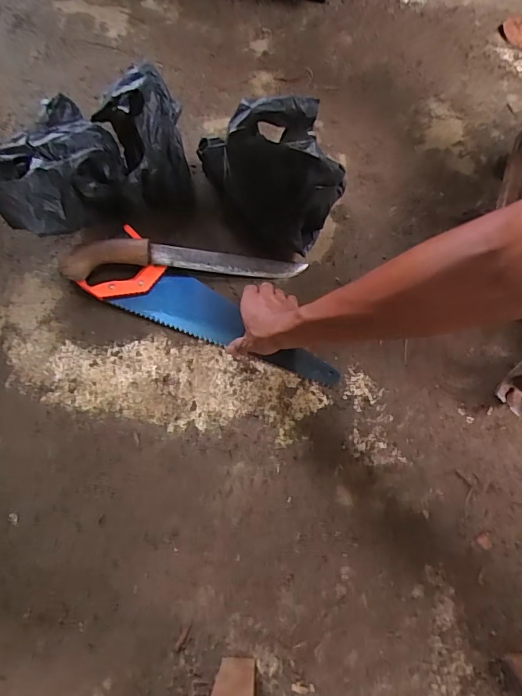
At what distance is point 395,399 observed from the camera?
0.637 metres

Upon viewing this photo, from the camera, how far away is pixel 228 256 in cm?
67.7

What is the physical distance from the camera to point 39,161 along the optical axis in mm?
616

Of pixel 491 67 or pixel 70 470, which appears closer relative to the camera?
pixel 70 470

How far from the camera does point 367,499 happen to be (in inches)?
22.95

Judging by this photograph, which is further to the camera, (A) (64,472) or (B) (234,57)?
(B) (234,57)

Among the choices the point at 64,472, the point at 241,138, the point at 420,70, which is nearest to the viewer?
the point at 241,138

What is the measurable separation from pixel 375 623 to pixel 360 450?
0.201 meters

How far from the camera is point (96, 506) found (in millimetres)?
593

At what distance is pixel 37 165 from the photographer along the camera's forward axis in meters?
0.613

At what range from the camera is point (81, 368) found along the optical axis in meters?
0.657

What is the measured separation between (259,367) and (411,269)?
0.326 m

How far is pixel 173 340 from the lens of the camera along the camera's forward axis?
664mm

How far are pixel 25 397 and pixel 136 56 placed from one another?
0.650 metres

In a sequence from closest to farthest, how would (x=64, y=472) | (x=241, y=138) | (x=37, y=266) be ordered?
(x=241, y=138) → (x=64, y=472) → (x=37, y=266)

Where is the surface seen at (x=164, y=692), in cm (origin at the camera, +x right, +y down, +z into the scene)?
(-11.0, 39.3, 52.0)

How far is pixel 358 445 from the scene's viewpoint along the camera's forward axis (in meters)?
0.612

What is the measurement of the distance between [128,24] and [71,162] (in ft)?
1.533

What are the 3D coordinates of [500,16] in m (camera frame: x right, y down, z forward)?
(0.453, -0.627, 0.862)

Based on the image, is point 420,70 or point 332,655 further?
point 420,70

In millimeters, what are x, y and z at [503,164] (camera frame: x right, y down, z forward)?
(389, -294, 732)

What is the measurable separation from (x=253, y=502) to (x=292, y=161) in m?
0.423

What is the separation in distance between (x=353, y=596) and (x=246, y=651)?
0.459ft
